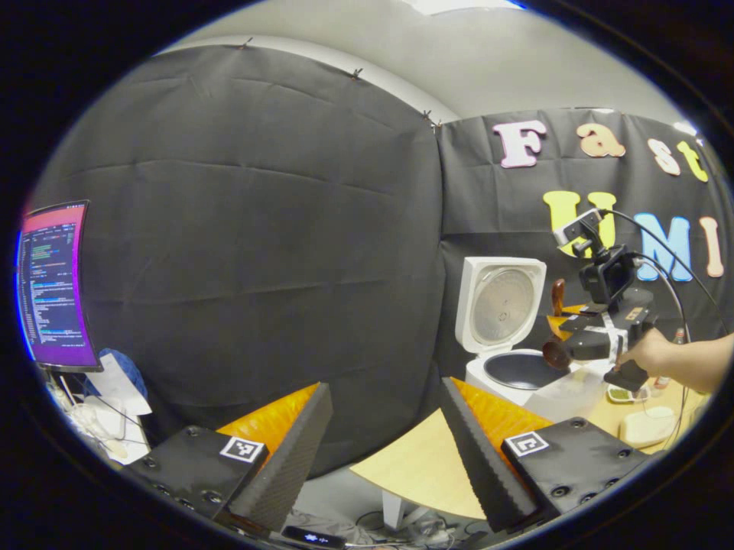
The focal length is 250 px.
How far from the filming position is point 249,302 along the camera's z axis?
66.9cm

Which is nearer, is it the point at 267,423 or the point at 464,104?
the point at 267,423

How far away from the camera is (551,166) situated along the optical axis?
2.634 feet

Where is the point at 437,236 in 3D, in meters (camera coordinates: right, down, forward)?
(0.363, -0.228, 1.208)

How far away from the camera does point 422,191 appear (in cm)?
114.0

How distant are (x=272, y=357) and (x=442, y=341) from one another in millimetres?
853

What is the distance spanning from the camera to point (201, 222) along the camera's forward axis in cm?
56.7

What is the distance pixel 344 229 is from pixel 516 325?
67.4 cm

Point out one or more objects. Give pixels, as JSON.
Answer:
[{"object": "dark pot", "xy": [523, 370]}, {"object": "table", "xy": [416, 466]}]

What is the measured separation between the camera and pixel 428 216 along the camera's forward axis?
3.817 feet

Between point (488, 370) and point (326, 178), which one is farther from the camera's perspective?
point (326, 178)

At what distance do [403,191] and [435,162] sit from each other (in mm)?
398

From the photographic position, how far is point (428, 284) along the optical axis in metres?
1.16

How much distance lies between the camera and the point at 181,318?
0.54 meters

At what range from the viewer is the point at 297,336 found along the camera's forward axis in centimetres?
76.3

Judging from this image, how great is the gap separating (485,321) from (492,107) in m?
3.37

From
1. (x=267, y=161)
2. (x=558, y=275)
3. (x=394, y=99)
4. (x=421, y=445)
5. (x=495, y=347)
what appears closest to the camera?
(x=421, y=445)

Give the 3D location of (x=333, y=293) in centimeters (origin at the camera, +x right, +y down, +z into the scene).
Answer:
(-11.7, 7.4, 84.8)
